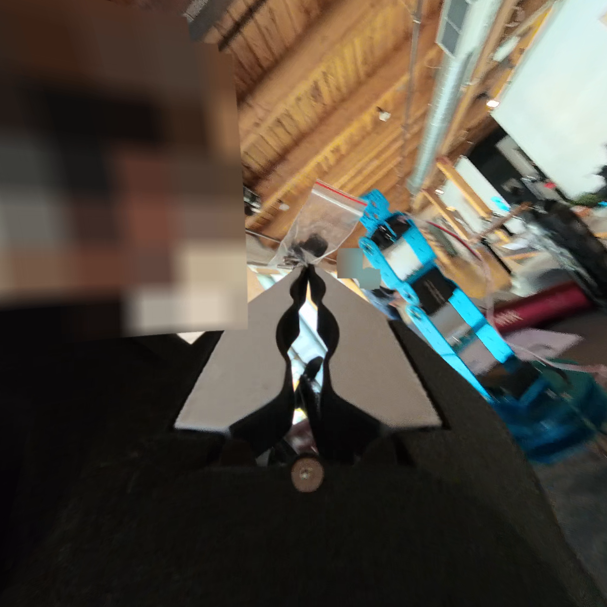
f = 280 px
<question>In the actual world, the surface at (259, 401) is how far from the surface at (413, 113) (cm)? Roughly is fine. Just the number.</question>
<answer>548</answer>
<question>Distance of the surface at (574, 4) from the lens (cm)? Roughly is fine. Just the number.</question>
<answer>351</answer>
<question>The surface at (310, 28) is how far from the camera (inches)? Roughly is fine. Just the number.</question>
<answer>88</answer>
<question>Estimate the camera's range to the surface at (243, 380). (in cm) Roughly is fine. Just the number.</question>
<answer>8</answer>
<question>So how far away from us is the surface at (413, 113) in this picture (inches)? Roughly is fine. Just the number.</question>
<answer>168</answer>
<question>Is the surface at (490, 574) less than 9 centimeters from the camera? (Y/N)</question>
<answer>Y</answer>
